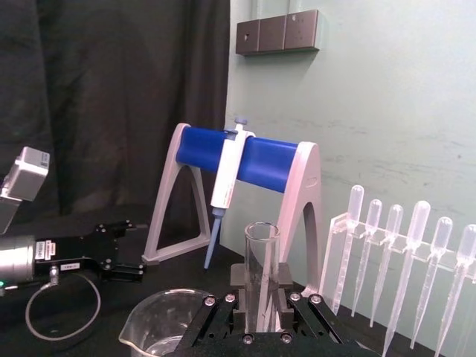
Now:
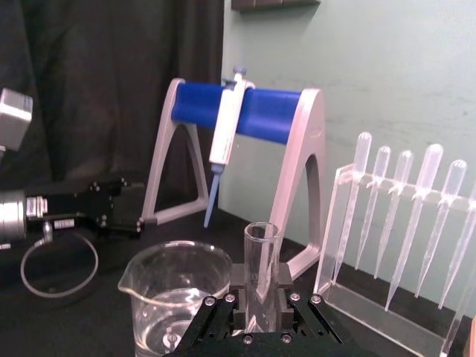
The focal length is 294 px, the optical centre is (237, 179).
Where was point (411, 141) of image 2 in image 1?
[409, 182]
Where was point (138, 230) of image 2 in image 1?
[140, 272]
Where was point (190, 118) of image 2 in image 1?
[193, 162]
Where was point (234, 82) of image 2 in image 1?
[235, 133]
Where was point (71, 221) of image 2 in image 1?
[77, 264]
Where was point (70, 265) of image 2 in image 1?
[72, 305]
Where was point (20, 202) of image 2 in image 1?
[30, 247]
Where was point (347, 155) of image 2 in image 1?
[347, 193]
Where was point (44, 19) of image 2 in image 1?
[63, 66]
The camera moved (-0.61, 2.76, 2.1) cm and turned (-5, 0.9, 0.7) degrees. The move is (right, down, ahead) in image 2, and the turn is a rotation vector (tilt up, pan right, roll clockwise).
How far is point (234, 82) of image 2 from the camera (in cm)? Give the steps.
Same point in image 1: (235, 133)
Lens distortion: small
With the camera's turn undone = (235, 133) rotated by (5, -0.9, -0.7) degrees = (230, 106)
Parallax in y = 106 − 82 = 24 px
Pixels from centre = 106 − 179 = -73 px
Depth = (focal length × move down − pixels from centre × move ahead) / parallax = (294 × 2.76 − (-73) × 2.1) / 24 = (811.44 − (-153.3)) / 24 = 964.74 / 24 = 40.2 cm
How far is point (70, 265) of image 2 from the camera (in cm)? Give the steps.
Same point in image 1: (72, 305)
Lens distortion: small
With the camera's turn undone = (72, 305) rotated by (5, -0.9, -0.7) degrees = (73, 279)
Parallax in y = 279 − 265 = 14 px
Pixels from centre = 279 − 179 = 100 px
Depth = (focal length × move down − pixels from centre × move ahead) / parallax = (294 × 2.76 − 100 × 2.1) / 14 = (811.44 − 210) / 14 = 601.44 / 14 = 43.0 cm
